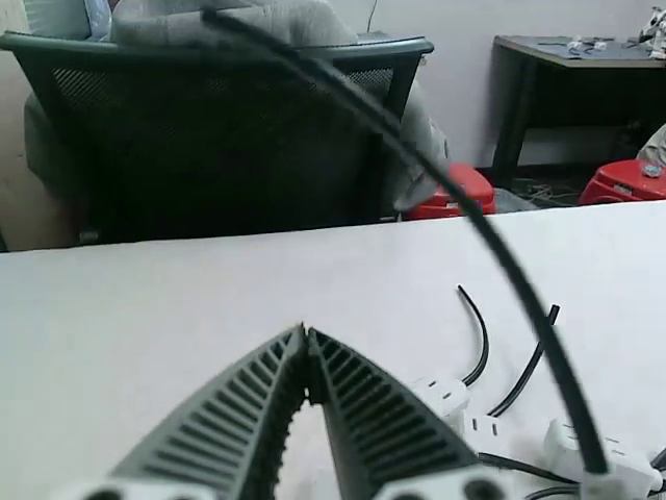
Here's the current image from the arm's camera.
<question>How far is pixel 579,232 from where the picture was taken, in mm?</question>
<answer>461 mm, roughly.</answer>
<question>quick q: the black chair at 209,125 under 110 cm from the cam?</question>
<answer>yes</answer>
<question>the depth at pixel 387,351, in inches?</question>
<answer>Somewhere near 12.9 in.</answer>
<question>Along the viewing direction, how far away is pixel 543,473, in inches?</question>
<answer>Maybe 10.2 in.</answer>
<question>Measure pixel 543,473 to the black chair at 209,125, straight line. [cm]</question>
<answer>Approximately 45.8 cm.</answer>
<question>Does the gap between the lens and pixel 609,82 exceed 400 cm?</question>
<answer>no</answer>
